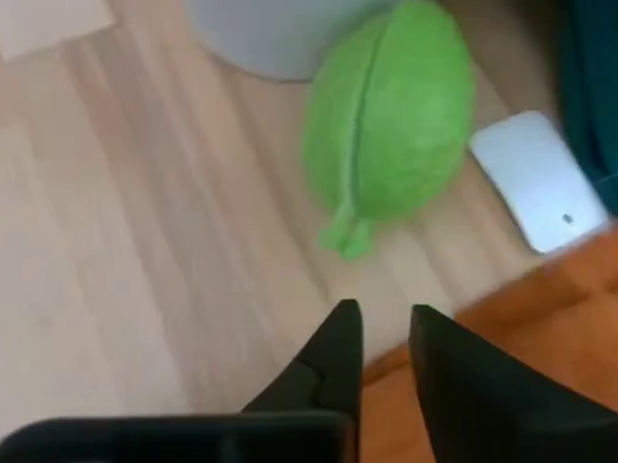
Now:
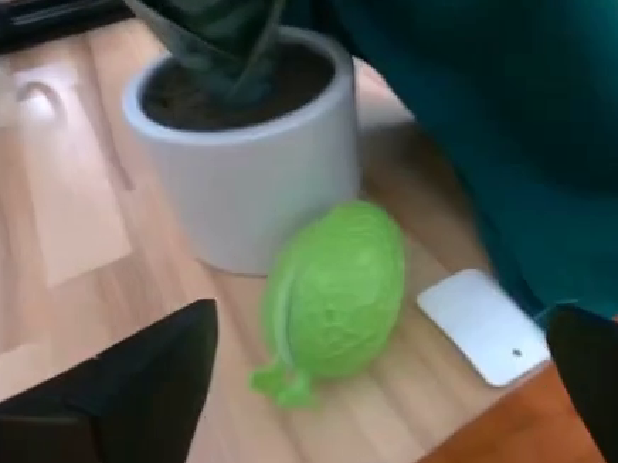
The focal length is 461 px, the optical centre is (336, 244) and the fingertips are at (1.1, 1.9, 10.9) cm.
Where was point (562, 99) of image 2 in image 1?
out of view
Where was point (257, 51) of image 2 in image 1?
out of view
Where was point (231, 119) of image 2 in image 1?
out of view
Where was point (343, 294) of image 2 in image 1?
[424, 131]
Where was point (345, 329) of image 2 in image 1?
[425, 173]
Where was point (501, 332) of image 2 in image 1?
[556, 193]
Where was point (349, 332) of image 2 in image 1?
[429, 176]
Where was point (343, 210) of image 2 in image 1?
[413, 10]
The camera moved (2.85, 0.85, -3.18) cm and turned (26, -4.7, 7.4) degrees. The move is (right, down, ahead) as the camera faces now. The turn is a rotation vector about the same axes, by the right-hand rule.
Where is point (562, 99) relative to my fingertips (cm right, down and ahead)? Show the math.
Same point in image 1: out of view, so can't triangulate
Depth by eye ≈ 15.5 cm
Right of the camera = (x − centre x) × depth / focal length = (562 − 336) × 15.5 / 461 = 7.6 cm
Down from the camera = (y − centre y) × depth / focal length = (99 − 244) × 15.5 / 461 = -4.9 cm
From the fingertips = (right, down, depth) − fingertips = (7.6, -4.9, 15.5) − (1.1, 1.9, 10.9) = (6.5, -6.8, 4.6) cm
Between the fingers? no
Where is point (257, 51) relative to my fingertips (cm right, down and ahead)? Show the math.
Same point in image 1: out of view, so can't triangulate
Depth by eye ≈ 16.4 cm
Right of the camera = (x − centre x) × depth / focal length = (257 − 336) × 16.4 / 461 = -2.8 cm
Down from the camera = (y − centre y) × depth / focal length = (51 − 244) × 16.4 / 461 = -6.9 cm
From the fingertips = (right, down, depth) − fingertips = (-2.8, -6.9, 16.4) − (1.1, 1.9, 10.9) = (-3.9, -8.8, 5.5) cm
Between the fingers? no
